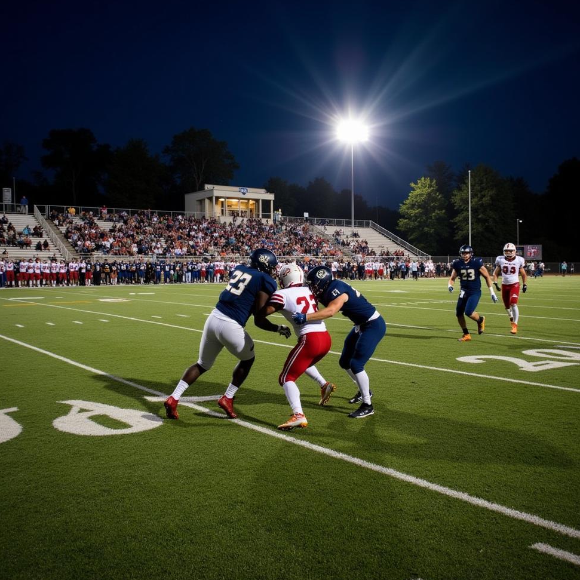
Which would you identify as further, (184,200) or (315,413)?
(184,200)

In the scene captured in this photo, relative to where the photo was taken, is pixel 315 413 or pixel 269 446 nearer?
pixel 269 446

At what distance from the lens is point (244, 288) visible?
18.2 feet

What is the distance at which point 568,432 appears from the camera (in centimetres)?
508

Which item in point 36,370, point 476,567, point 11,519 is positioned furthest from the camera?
point 36,370

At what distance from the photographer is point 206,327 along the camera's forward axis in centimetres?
568

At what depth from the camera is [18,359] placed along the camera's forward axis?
9.00m

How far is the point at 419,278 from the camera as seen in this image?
152 feet

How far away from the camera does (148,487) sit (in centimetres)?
399

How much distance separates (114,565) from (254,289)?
3016mm

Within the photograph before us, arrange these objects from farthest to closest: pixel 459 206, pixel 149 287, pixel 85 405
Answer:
pixel 459 206
pixel 149 287
pixel 85 405

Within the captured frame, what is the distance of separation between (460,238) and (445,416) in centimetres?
7077

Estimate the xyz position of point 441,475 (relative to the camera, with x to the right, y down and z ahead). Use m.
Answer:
(1.14, 1.39, 4.13)

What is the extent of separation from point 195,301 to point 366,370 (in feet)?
44.3

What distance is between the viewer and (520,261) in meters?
12.3

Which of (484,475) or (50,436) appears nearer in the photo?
(484,475)

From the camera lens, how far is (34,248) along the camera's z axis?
37354 millimetres

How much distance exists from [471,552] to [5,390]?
233 inches

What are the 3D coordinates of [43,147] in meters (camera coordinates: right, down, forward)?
(-31.78, -18.36, 71.33)

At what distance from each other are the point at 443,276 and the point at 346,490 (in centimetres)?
4846

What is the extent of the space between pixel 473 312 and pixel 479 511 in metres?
8.35

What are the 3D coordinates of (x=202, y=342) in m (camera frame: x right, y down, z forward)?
(-0.90, 0.54, 5.68)

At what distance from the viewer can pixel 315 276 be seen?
5.69 m
